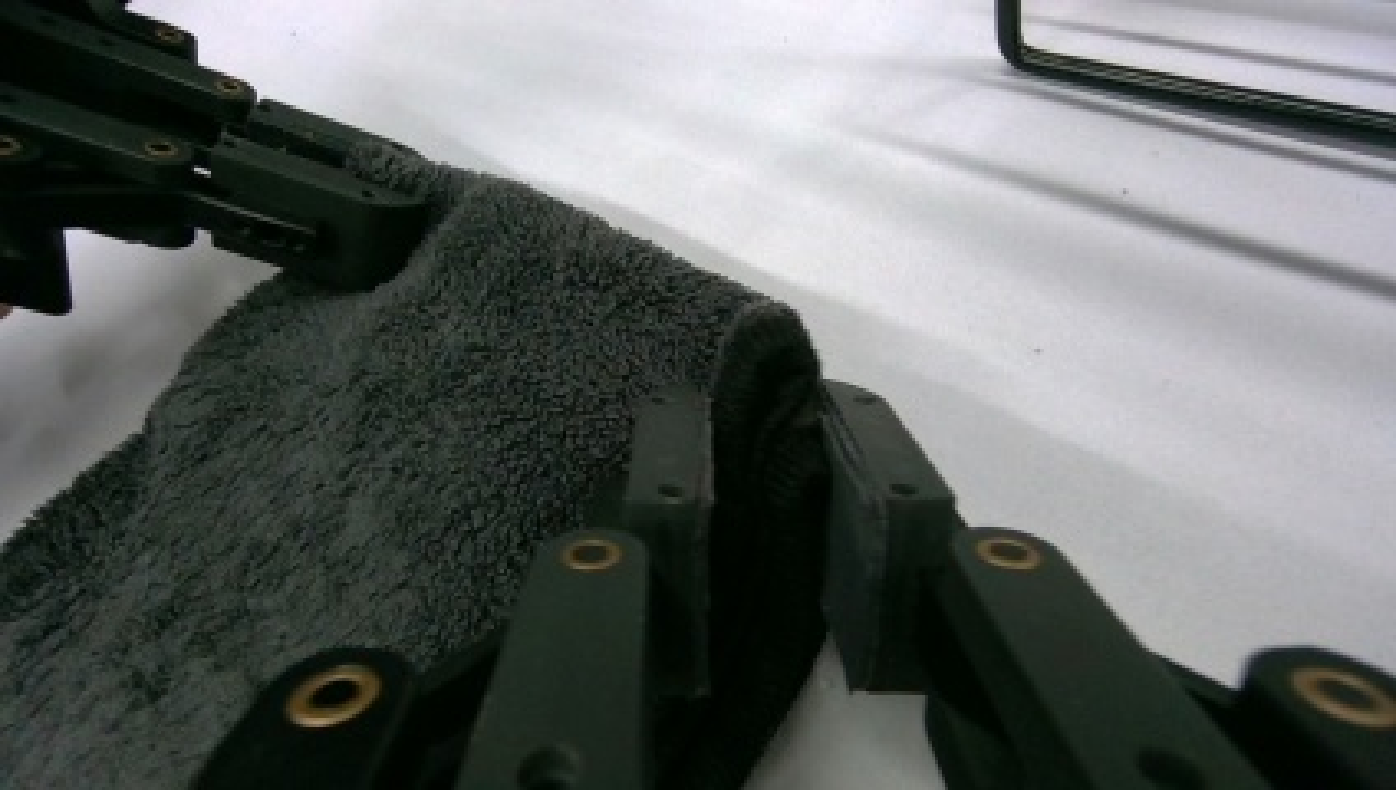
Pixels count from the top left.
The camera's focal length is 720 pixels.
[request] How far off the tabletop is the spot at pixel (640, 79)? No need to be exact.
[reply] 0 inches
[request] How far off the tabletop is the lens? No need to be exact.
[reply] 4 inches
